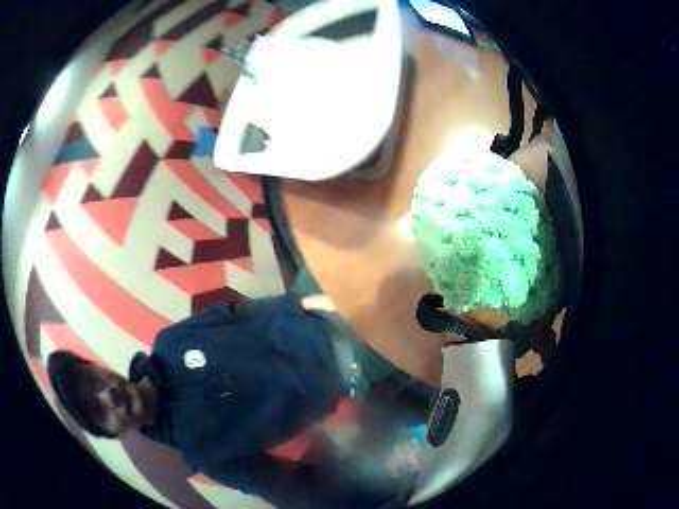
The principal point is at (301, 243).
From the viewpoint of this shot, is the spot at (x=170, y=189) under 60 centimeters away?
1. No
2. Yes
1. No
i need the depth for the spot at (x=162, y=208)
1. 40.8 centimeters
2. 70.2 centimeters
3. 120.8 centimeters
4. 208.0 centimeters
3. 120.8 centimeters
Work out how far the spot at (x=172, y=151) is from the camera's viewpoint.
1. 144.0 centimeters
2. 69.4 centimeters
1. 144.0 centimeters
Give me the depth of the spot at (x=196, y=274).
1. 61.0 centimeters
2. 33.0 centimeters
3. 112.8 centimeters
3. 112.8 centimeters
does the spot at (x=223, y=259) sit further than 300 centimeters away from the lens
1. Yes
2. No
2. No
